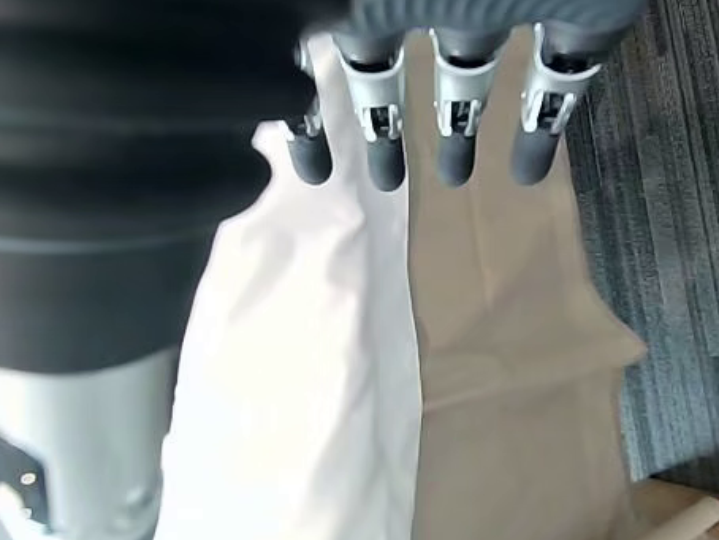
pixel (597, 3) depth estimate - 3.4 in.
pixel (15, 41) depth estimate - 1.8 in.
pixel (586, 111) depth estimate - 28.5 in.
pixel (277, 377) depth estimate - 12.4 in.
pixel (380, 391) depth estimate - 13.7 in.
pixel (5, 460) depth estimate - 2.9 in.
